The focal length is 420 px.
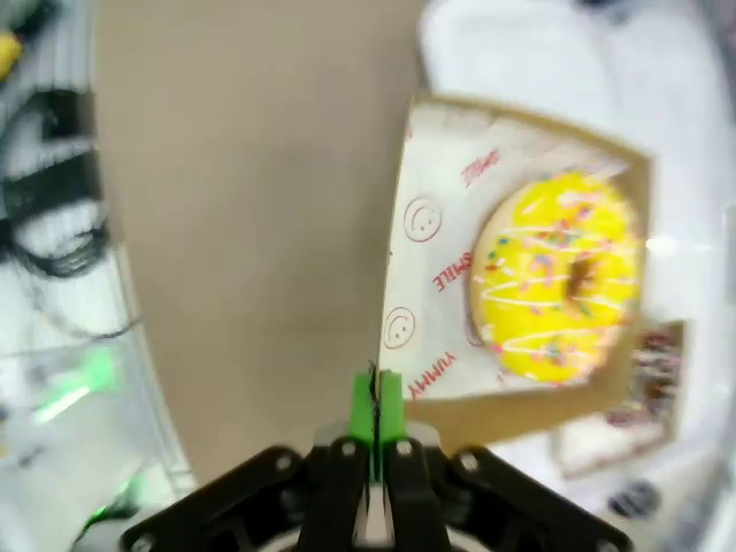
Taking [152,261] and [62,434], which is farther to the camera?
[62,434]

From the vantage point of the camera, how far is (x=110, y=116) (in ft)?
0.845

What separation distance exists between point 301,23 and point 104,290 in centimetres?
36.5

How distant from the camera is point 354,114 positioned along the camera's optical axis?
0.275 meters

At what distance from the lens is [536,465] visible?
0.330m

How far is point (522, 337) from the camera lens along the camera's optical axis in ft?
0.588

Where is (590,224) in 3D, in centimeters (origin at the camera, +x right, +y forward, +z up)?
(10.1, 17.1, 2.7)

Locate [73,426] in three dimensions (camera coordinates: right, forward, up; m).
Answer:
(-0.325, 0.359, -0.155)

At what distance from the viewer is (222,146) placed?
0.271 meters

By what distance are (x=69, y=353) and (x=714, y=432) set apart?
31.99 inches

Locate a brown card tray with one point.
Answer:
(428, 344)

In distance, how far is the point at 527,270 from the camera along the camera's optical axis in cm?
17.3

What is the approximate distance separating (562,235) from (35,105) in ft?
1.829

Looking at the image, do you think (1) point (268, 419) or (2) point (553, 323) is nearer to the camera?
(2) point (553, 323)

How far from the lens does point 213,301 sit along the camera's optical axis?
0.293 m

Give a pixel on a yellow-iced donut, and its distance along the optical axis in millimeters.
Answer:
(561,286), 175 millimeters

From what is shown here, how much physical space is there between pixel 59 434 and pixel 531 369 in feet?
1.463

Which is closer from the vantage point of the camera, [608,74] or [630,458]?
[608,74]

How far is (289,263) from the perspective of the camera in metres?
0.292
